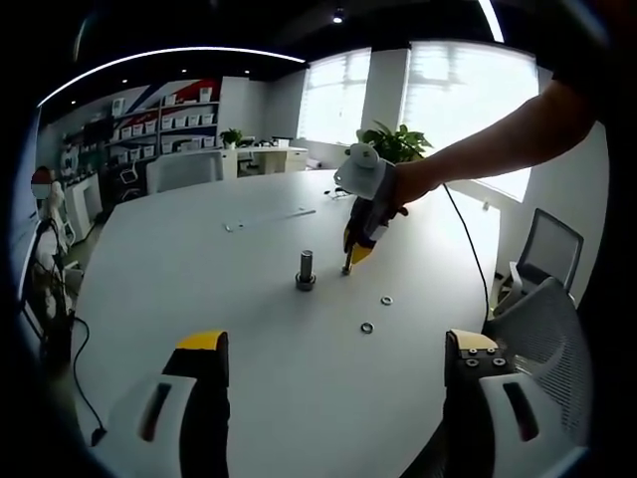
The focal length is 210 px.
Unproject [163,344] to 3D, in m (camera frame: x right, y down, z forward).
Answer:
(-0.236, 0.142, 0.200)

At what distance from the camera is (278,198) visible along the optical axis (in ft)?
2.587

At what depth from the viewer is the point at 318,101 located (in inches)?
136.07

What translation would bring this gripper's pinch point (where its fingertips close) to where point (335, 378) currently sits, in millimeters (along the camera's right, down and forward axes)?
(2, 108, 104)

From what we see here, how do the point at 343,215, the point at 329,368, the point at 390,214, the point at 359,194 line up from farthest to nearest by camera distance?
1. the point at 343,215
2. the point at 390,214
3. the point at 359,194
4. the point at 329,368

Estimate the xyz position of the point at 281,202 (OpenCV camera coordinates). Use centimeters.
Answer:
(-18.5, -14.8, 74.9)

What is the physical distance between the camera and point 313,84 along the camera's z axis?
3420 mm

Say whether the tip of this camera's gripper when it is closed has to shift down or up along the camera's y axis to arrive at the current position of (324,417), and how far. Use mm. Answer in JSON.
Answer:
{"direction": "down", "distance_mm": 132}

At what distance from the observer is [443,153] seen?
273mm

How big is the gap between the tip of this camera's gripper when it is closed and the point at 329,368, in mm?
153

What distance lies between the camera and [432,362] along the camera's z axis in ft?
0.802

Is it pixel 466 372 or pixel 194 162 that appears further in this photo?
pixel 194 162

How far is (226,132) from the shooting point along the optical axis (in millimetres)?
2476

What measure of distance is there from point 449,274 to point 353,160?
0.370 m

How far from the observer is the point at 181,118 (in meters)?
3.037

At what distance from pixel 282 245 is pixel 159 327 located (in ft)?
1.059

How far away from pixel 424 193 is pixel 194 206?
720 millimetres

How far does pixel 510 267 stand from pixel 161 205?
161.5 cm

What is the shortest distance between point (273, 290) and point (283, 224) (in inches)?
10.74

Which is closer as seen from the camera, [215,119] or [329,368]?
[329,368]

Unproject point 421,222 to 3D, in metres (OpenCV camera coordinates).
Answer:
(0.347, -0.079, 0.761)

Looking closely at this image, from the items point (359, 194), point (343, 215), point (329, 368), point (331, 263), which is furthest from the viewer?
point (343, 215)

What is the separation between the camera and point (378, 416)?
0.175 meters

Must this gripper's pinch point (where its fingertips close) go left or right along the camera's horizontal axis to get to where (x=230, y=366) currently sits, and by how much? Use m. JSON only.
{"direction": "left", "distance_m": 0.129}

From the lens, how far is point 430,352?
0.860ft

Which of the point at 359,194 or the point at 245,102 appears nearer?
the point at 359,194

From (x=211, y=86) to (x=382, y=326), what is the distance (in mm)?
5454
